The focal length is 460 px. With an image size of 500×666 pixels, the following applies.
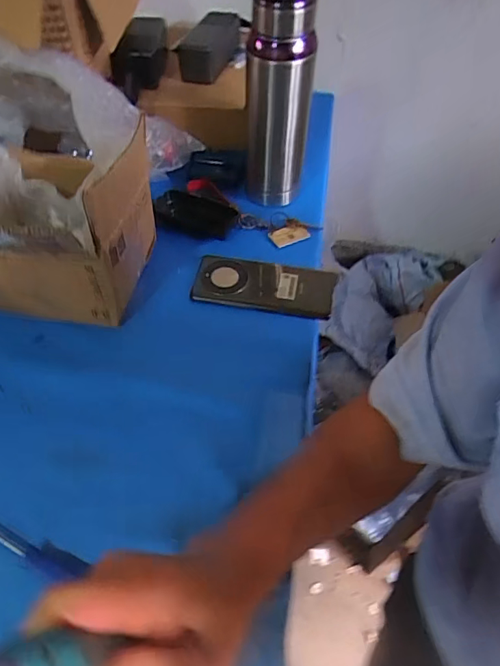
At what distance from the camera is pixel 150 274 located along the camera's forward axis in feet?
1.833

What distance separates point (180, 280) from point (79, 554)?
31.9 centimetres

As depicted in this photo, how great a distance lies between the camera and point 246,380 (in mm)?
488

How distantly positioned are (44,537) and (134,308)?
259 mm

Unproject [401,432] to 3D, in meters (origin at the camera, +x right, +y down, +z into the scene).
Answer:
(0.115, 0.077, 0.353)

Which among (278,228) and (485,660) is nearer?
(485,660)

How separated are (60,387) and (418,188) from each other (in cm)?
88.6

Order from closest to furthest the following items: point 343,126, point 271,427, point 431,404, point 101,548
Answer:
point 431,404
point 101,548
point 271,427
point 343,126

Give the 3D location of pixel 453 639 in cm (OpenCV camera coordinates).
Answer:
(16.3, 24.8, 36.6)

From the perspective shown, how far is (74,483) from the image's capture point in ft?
1.346

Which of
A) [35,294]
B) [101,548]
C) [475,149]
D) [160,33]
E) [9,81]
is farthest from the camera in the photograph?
[475,149]

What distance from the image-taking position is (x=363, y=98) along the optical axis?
85.9cm

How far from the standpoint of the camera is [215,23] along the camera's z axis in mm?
715

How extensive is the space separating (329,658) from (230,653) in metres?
0.776

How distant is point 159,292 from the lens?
21.60 inches

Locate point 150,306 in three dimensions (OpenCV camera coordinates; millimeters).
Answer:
(-116, -30, 536)

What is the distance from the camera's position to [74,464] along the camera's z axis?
42.2 centimetres

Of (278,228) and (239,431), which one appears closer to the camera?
(239,431)

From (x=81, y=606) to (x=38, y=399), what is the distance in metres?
0.319

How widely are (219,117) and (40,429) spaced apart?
47.3 cm

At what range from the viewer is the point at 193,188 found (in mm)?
646

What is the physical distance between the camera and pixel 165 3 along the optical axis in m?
0.671

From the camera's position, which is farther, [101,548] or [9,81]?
[9,81]
